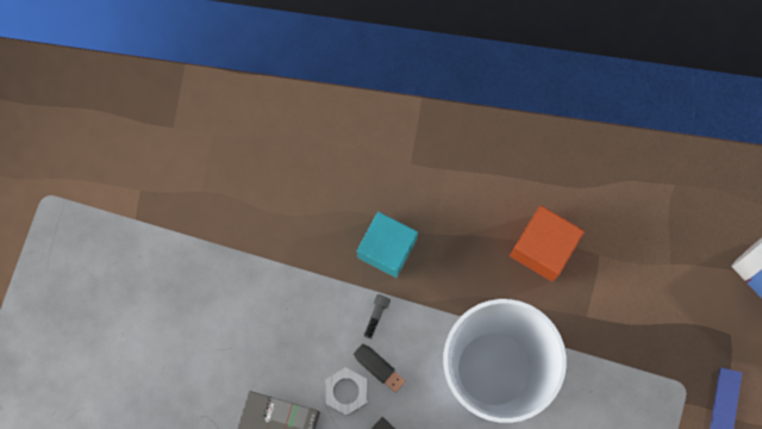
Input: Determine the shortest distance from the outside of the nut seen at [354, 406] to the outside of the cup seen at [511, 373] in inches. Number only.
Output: 2.6
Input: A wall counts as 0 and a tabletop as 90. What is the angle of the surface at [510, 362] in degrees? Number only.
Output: 90
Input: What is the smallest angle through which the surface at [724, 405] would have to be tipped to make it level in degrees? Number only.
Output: 0
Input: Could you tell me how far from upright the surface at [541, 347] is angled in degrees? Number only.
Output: 9
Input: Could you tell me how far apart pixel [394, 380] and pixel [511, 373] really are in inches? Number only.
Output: 3.6
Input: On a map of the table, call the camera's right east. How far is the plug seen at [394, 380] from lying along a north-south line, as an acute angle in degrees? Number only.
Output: 49
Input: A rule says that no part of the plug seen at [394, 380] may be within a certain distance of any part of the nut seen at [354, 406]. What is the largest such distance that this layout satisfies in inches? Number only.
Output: 0.2
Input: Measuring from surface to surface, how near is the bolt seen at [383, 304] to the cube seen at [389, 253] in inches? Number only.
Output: 0.7
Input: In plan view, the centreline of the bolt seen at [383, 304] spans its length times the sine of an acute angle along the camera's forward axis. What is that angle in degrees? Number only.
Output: 68
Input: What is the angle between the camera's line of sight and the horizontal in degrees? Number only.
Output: 78
